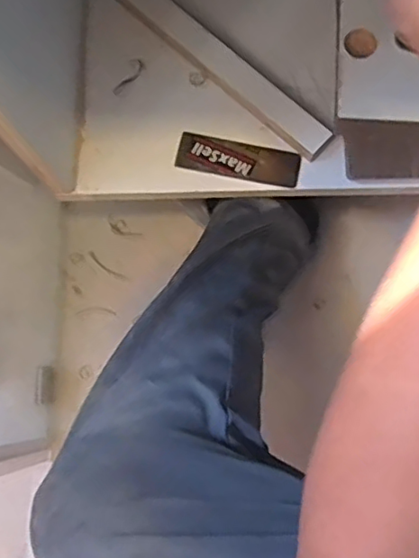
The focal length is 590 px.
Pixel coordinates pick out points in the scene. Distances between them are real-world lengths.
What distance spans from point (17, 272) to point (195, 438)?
43.4cm

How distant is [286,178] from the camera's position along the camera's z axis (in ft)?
2.088

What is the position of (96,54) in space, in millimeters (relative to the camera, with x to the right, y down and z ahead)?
(-125, -252, 668)

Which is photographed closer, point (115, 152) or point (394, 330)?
point (394, 330)

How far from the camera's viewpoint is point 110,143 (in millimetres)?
652

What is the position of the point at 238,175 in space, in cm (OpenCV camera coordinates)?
(3.1, -11.3, 63.7)

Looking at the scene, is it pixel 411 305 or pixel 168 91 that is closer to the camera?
pixel 411 305

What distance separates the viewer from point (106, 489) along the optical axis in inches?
15.60

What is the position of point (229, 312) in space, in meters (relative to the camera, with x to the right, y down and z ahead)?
(0.018, 0.030, 0.541)

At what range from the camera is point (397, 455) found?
248mm

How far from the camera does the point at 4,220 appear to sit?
31.82 inches

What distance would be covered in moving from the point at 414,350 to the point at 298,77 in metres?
0.480

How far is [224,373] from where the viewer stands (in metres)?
0.494

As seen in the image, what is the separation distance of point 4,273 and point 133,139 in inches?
10.66

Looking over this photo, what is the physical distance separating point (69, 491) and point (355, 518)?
0.223 metres

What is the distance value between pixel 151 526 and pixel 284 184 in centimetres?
38.2

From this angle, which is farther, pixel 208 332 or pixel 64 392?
pixel 64 392

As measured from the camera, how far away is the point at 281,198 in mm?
637

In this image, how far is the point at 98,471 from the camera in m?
0.409

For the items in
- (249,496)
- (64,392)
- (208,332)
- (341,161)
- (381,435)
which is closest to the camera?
(381,435)

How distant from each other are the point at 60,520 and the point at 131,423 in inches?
3.19

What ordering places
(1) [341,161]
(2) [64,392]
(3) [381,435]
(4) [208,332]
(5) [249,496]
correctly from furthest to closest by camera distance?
(2) [64,392], (1) [341,161], (4) [208,332], (5) [249,496], (3) [381,435]

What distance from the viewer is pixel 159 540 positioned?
37.5cm
